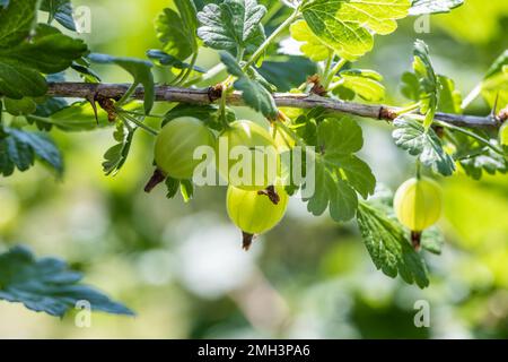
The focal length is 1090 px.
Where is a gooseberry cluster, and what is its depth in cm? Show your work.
Position in the image: (239, 194)
Edges: (165, 126), (285, 210)
Span in pixels = √((285 − 165)² + (210 − 126)²) = 146 px
Real span ≈ 3.6 cm
Distance = focal length × real span ÷ span in pixels = 1090 × 3.6 ÷ 146 = 26.9 cm
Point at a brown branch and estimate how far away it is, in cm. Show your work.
Position in the image: (237, 100)
Edges: (51, 86), (498, 123)
Span in pixels = √((498 − 51)² + (123 − 86)²) = 449 px
Real span ≈ 11.5 cm
Distance = focal length × real span ÷ span in pixels = 1090 × 11.5 ÷ 449 = 27.9 cm
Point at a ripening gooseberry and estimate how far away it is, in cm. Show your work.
Position in the image: (247, 156)
Edges: (231, 123), (262, 188)
Span in pixels = √((262 − 231)² + (188 − 123)²) = 72 px
Real span ≈ 1.7 cm
Distance = focal length × real span ÷ span in pixels = 1090 × 1.7 ÷ 72 = 25.7 cm
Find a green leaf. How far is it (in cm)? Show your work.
Position in the image: (339, 170)
Edges: (338, 221), (342, 118)
Span in pixels = √((342 − 338)² + (221 − 118)²) = 103 px
Real span ≈ 2.7 cm
Distance = focal length × real span ÷ span in pixels = 1090 × 2.7 ÷ 103 = 28.6 cm
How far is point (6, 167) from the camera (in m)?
0.331
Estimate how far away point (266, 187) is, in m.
0.269
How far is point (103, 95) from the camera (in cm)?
27.9
